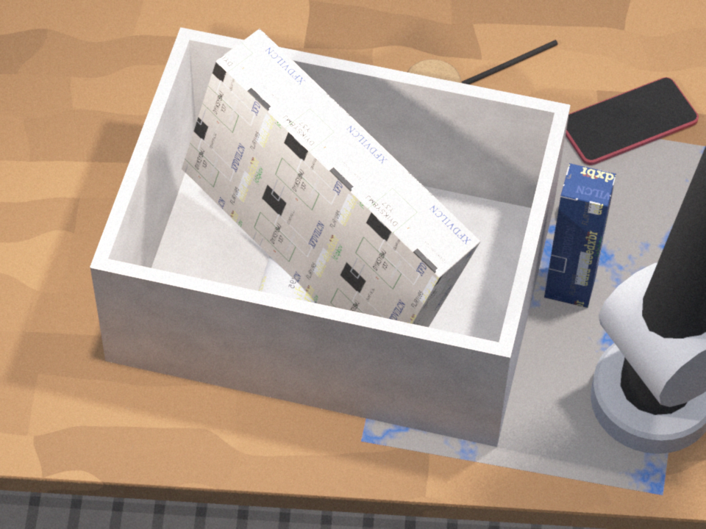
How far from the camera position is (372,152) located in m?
1.941

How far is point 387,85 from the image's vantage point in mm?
2112

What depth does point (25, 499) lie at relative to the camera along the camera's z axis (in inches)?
115.41

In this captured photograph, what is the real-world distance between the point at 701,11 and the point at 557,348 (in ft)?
1.586

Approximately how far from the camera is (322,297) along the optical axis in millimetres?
2075

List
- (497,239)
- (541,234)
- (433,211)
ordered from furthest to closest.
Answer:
(497,239)
(541,234)
(433,211)

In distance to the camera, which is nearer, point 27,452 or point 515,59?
point 27,452

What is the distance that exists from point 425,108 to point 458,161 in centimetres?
8.6

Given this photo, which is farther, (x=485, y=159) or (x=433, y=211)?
(x=485, y=159)

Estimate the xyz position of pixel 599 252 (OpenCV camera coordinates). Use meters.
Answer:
(0.245, -0.012, 2.102)

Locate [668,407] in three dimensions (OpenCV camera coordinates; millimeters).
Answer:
(304, 138, 2040)

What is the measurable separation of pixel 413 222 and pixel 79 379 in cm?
40.7

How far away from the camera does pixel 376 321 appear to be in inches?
76.61

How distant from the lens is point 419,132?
216.3 centimetres

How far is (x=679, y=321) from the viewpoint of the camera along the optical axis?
1.921 metres

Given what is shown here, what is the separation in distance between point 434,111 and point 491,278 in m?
0.185

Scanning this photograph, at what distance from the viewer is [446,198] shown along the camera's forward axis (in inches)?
87.76
